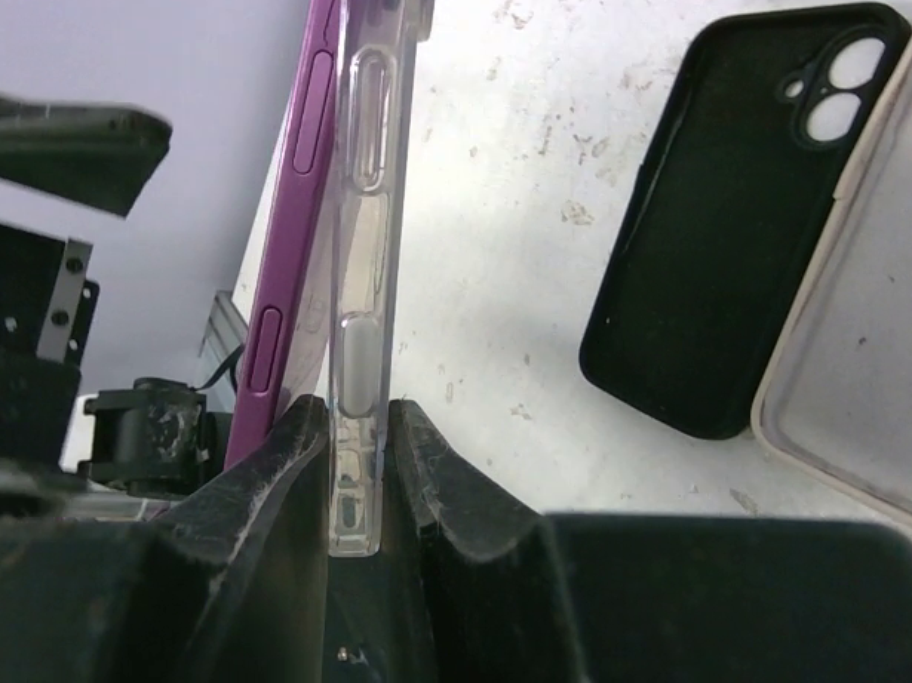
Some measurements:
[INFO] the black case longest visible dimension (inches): 6
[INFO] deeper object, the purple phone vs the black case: black case
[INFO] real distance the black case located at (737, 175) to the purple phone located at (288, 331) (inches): 8
